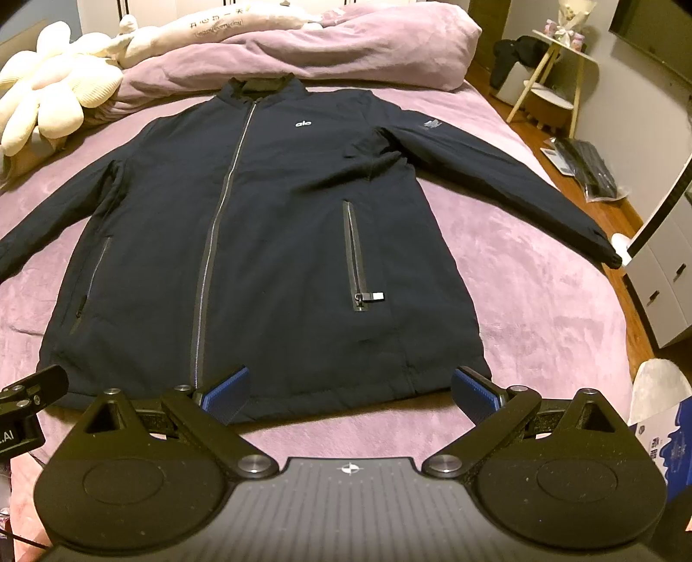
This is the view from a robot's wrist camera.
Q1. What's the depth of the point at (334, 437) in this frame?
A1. Approximately 0.267 m

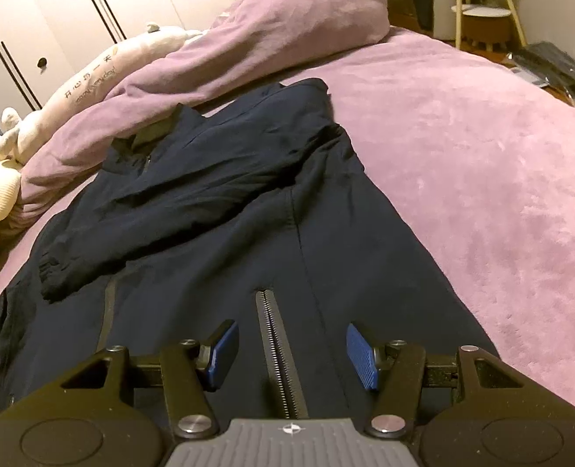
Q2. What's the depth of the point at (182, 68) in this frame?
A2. Approximately 0.571 m

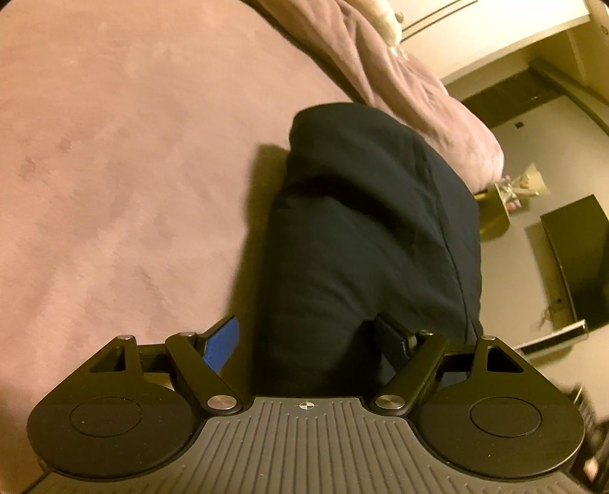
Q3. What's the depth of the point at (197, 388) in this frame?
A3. Approximately 0.065 m

